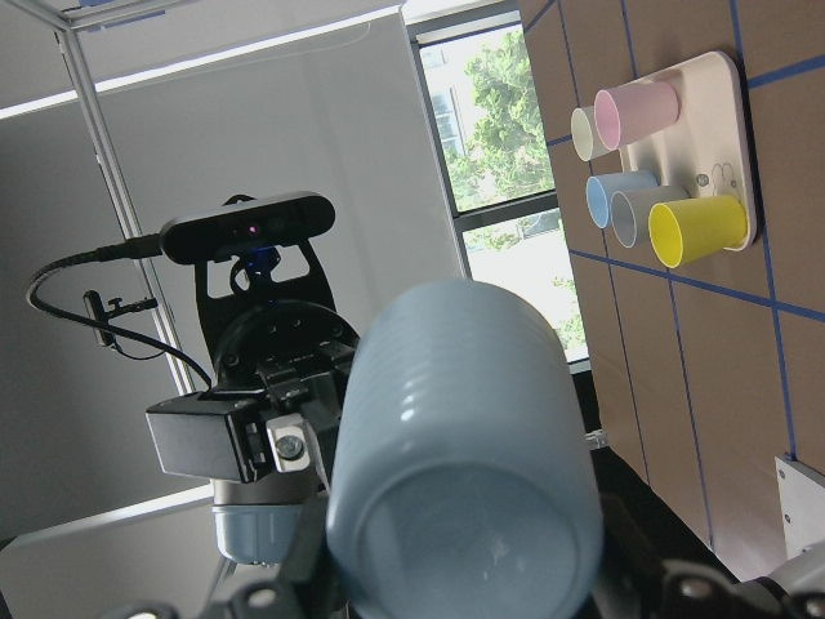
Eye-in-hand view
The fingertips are forty centimetres off the tabletop.
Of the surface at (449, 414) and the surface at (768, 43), the surface at (768, 43) is lower.
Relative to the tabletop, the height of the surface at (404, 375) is forty centimetres.
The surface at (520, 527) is thirty-nine centimetres above the tabletop.
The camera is forty centimetres above the tabletop.
